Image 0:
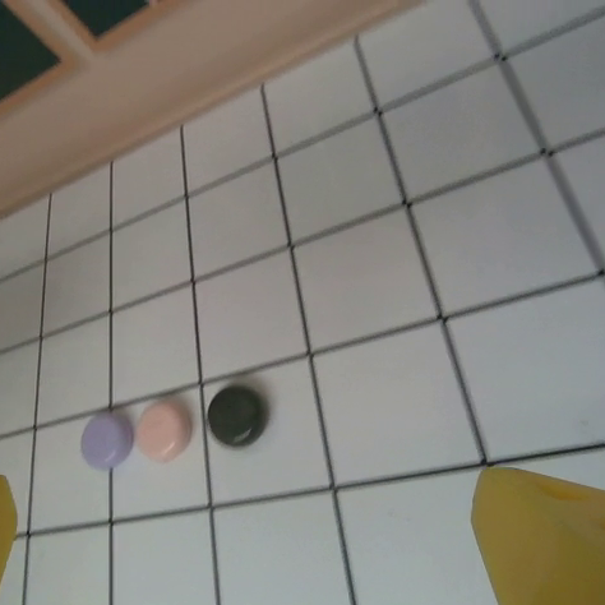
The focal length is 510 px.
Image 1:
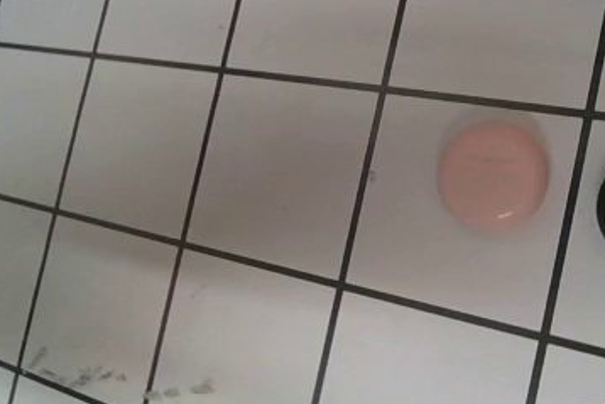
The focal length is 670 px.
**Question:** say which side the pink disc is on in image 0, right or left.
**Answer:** left

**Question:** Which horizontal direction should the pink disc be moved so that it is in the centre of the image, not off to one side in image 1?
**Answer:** left

